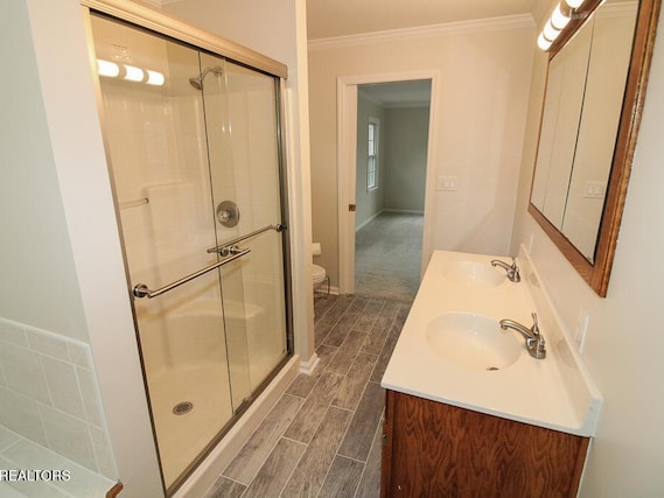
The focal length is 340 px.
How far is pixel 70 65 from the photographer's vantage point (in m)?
0.86

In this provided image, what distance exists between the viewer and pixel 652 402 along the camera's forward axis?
2.10 ft

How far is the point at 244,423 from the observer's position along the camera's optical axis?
183cm

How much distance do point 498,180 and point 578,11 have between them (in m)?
1.67

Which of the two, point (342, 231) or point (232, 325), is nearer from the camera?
point (232, 325)

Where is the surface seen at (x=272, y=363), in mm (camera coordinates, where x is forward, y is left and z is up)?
(2263, 390, -753)

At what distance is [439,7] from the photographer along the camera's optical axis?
2.41m

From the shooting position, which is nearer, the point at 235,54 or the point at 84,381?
the point at 84,381

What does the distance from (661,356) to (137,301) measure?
7.05 ft

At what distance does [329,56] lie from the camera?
3.13m

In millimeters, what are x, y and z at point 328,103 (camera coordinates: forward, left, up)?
(3249, 31, 1382)

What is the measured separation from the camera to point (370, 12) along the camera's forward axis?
248 cm

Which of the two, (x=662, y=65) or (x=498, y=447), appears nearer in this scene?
(x=662, y=65)

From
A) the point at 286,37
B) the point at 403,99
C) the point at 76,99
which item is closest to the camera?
the point at 76,99

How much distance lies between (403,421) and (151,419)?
872mm

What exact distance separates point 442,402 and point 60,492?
47.4 inches

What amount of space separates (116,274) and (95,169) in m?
0.31

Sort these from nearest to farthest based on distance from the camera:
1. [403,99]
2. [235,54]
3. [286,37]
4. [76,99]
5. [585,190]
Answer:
[76,99] → [585,190] → [235,54] → [286,37] → [403,99]

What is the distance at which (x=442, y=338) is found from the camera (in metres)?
1.49

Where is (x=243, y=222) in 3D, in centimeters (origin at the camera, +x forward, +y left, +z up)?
(215, 55, 17)

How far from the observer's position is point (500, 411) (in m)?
0.97

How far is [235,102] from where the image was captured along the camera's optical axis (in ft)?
6.51

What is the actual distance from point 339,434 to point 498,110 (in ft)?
8.70
